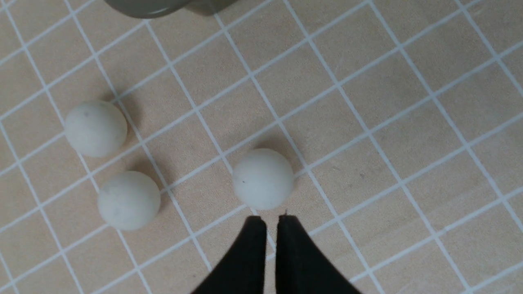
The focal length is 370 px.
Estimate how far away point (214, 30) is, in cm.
27.0
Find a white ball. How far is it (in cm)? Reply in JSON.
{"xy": [262, 172], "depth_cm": 22.2}
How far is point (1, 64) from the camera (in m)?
0.30
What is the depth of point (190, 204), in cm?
26.5
